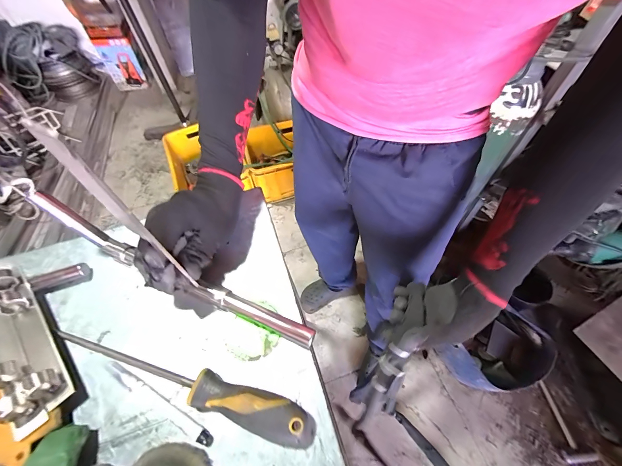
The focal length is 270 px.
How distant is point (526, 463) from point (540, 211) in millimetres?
1028

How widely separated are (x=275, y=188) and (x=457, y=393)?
1.245 m

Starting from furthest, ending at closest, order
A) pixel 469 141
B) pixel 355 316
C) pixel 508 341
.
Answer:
pixel 355 316
pixel 508 341
pixel 469 141

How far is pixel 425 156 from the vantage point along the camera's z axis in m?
0.420

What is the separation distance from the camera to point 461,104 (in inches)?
13.82

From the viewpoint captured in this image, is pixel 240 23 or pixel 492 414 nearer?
pixel 240 23

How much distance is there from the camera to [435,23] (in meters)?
0.200

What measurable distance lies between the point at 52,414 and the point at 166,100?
8.529ft

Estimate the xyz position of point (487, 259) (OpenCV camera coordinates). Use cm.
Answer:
(25.5, 3.9, 38.9)

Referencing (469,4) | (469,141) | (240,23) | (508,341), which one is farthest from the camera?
(508,341)

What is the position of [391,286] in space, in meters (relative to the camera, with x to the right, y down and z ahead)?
(0.191, 0.127, 0.635)

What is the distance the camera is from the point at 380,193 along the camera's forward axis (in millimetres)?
468

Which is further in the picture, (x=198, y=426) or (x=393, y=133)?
(x=393, y=133)

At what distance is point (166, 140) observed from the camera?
153.1 centimetres

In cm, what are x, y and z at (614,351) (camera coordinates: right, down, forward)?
(78.1, 30.6, 69.2)

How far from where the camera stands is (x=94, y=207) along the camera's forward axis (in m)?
1.636

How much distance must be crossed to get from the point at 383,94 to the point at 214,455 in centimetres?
42.0

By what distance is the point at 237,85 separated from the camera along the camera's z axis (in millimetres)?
337

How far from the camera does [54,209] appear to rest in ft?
1.038

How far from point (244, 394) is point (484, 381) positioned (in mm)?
925

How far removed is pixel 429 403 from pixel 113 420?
1058 mm

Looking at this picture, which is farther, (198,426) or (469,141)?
(469,141)

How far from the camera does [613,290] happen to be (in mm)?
768
